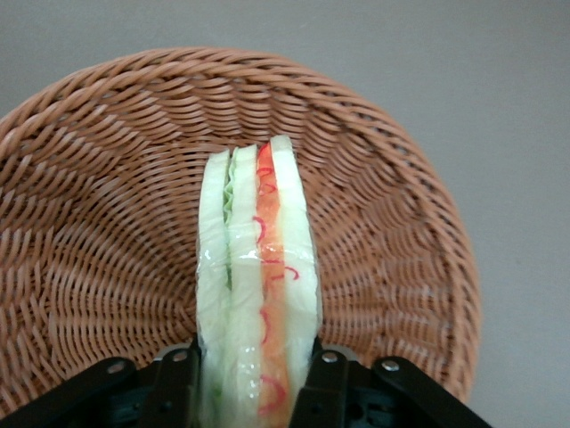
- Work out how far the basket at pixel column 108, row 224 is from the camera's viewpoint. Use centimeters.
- ~21.2 cm
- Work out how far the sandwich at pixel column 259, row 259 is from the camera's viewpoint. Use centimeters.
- ~14.0 cm
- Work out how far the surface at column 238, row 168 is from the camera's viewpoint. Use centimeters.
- ~16.2 cm
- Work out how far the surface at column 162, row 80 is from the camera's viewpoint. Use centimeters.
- ~17.2 cm
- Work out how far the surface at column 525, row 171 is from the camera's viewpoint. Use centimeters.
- ~24.6 cm
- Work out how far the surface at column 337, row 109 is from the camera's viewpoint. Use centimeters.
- ~17.4 cm
